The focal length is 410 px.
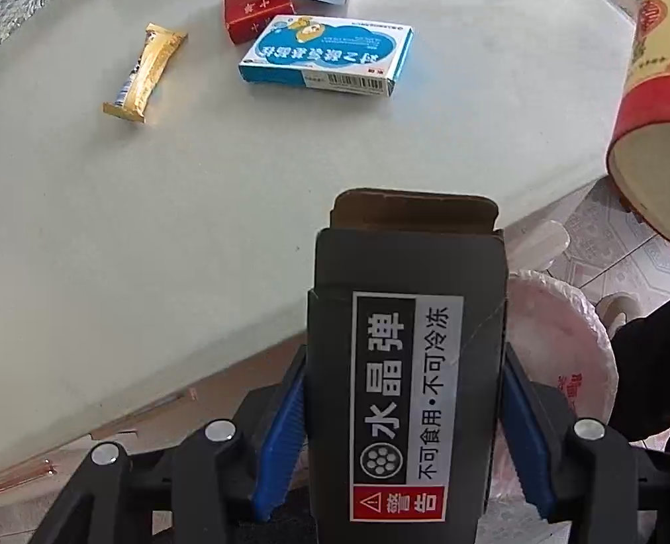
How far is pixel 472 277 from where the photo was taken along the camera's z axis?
98 millimetres

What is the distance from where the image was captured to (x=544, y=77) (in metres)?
0.238

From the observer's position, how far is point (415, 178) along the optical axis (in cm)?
23.1

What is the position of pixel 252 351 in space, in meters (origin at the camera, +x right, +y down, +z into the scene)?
(-0.046, 0.044, 0.221)

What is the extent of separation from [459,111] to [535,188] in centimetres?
7.1

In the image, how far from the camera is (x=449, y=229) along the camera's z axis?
102 millimetres

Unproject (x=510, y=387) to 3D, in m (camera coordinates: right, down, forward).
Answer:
(0.043, 0.030, 0.093)

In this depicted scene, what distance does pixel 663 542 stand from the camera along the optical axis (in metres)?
0.047

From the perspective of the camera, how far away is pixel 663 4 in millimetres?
63

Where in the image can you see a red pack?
(251, 14)

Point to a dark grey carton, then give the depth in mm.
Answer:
[405, 372], 100 mm

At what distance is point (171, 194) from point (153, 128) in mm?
70

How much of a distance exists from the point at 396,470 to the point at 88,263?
258mm

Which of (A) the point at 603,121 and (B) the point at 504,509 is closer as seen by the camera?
(A) the point at 603,121

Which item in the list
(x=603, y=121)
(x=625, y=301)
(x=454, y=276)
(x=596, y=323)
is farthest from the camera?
(x=625, y=301)

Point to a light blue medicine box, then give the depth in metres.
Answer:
(330, 59), 0.240 metres

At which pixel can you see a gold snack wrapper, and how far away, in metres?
(143, 71), 0.274 metres

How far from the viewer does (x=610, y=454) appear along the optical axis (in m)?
0.061

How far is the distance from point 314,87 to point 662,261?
0.740 m

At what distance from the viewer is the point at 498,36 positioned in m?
0.255

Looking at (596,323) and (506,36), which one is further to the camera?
(596,323)
